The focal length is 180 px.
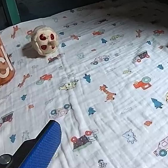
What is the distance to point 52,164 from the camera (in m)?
0.288

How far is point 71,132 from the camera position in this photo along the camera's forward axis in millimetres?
329

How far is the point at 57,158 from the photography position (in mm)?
294

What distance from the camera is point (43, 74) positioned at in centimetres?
48.2

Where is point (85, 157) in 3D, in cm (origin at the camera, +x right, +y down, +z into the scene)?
(-0.3, 12.2, 28.6)

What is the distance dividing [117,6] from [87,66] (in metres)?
0.398

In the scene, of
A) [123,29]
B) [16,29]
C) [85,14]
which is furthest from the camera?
[85,14]

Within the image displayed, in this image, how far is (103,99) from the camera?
372 mm

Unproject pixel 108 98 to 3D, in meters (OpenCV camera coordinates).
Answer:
(0.049, 0.030, 0.372)

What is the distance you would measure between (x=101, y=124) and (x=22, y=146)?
0.821 ft

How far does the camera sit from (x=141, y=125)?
0.306m

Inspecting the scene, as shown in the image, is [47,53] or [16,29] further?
[16,29]

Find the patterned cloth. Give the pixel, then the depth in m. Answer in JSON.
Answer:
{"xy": [103, 100], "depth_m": 0.372}

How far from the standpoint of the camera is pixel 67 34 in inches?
24.81

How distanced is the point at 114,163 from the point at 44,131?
201mm

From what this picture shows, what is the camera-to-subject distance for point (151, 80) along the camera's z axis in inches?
14.99

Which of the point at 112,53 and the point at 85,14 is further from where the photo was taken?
the point at 85,14

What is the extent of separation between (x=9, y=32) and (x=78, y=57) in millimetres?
321
